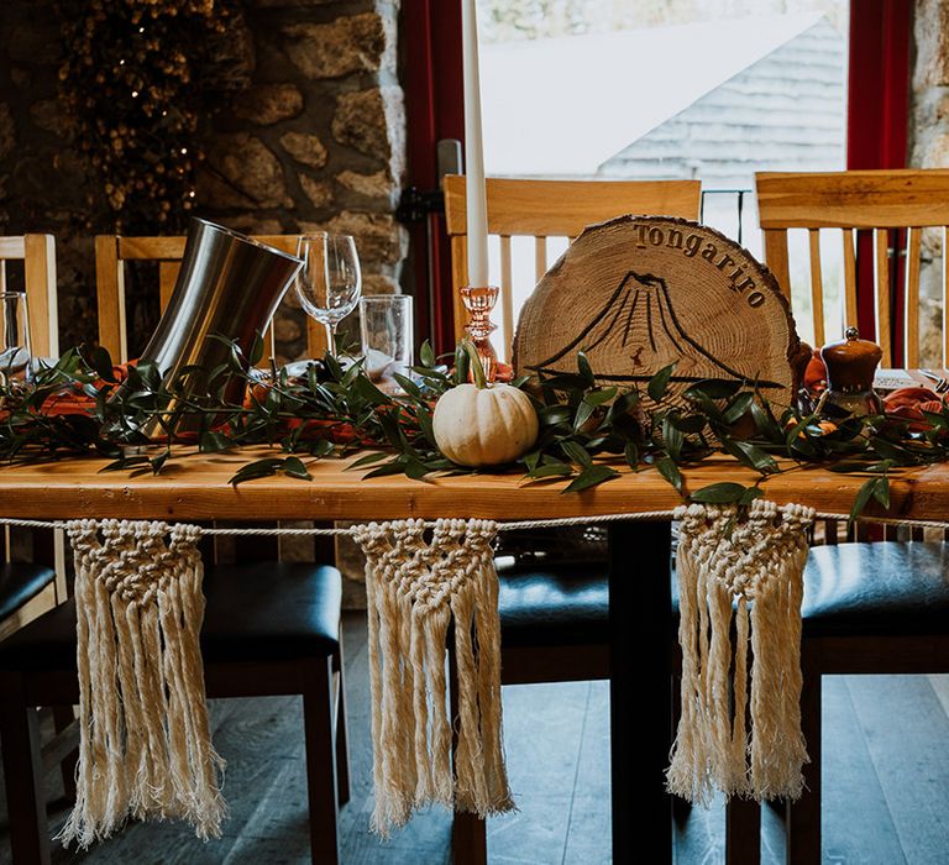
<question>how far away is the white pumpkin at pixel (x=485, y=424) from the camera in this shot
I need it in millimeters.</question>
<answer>About 1590 millimeters</answer>
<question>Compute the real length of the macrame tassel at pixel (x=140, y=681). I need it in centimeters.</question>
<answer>About 30 centimeters</answer>
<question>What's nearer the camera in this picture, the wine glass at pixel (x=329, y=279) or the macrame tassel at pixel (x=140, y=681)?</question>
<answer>The macrame tassel</answer>
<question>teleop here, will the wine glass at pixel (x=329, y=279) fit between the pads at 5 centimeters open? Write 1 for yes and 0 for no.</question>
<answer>0</answer>
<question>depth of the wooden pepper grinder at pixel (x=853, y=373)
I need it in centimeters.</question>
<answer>About 172 centimeters</answer>
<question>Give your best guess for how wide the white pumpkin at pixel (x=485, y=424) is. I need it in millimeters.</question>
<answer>About 102 millimeters</answer>
